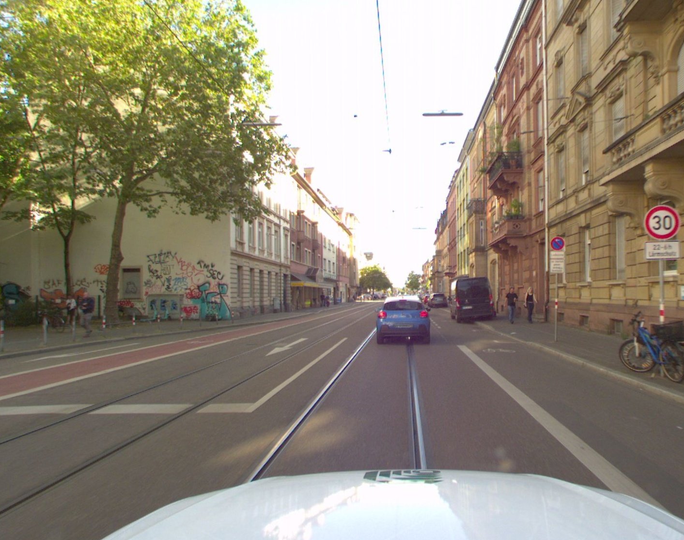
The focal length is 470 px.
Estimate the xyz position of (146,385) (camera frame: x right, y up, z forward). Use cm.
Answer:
(-339, -203, 865)

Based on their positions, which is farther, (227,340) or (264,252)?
(264,252)

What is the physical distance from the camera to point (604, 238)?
15104 mm

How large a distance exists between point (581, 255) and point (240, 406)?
15.4 m

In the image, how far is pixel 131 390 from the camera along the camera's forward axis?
324 inches

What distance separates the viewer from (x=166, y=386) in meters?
8.45

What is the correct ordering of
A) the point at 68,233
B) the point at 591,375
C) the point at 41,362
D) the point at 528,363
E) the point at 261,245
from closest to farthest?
the point at 591,375 → the point at 528,363 → the point at 41,362 → the point at 68,233 → the point at 261,245

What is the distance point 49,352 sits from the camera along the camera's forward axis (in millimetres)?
16174

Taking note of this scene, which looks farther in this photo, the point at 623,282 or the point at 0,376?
the point at 623,282

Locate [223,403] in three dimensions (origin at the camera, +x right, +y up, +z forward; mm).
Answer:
(-1650, -1890, 6842)

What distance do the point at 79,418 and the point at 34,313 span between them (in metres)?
25.3

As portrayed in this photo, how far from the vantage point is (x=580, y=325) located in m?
17.0

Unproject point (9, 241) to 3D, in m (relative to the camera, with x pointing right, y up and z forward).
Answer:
(-20.39, 1.64, 32.05)

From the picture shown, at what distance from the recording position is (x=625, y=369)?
27.0 feet

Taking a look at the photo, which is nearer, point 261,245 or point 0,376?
point 0,376

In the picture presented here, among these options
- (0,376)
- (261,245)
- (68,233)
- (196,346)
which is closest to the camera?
(0,376)

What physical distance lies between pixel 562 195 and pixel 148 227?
2467cm

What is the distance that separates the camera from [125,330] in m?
24.0

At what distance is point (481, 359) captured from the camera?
1079cm

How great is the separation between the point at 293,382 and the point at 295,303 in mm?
41171

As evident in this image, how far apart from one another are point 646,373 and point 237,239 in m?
27.2

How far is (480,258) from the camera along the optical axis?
3789cm

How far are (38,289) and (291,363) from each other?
28.1 metres
